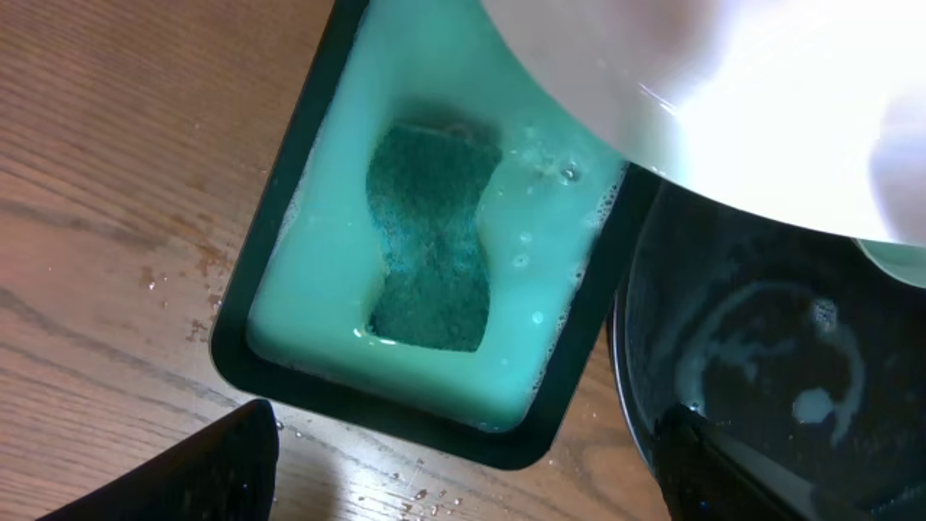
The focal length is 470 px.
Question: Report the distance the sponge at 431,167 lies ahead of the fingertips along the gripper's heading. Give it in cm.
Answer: 18.2cm

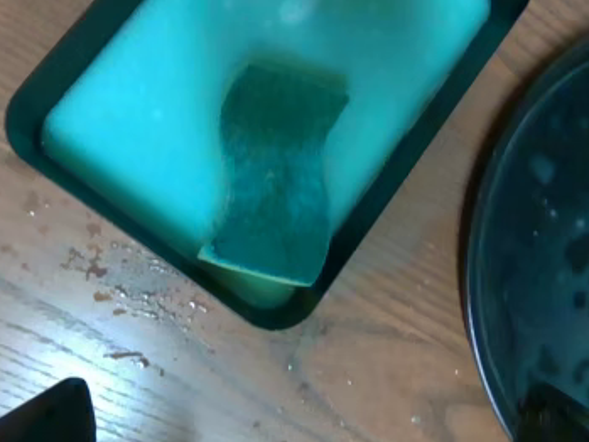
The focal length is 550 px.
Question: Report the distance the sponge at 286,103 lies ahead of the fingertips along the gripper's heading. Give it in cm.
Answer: 23.0cm

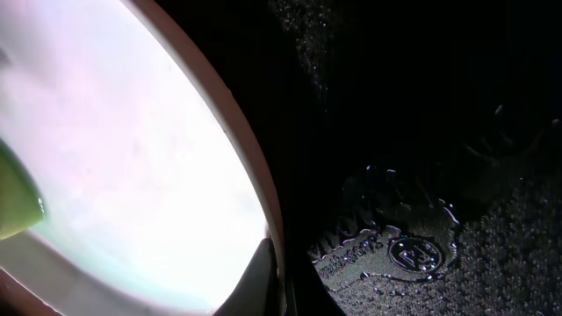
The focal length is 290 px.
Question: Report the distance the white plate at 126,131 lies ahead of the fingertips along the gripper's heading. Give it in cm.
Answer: 2.4cm

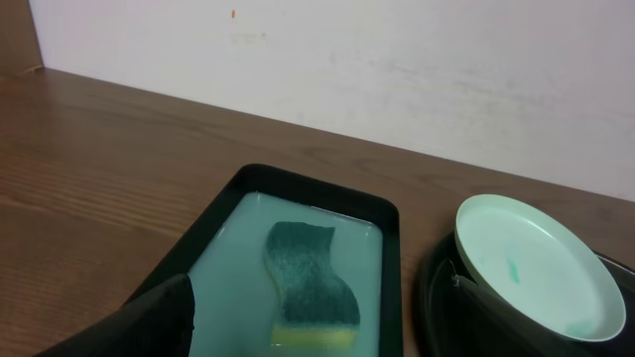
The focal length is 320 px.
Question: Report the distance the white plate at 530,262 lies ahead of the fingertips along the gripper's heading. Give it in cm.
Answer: 22.0cm

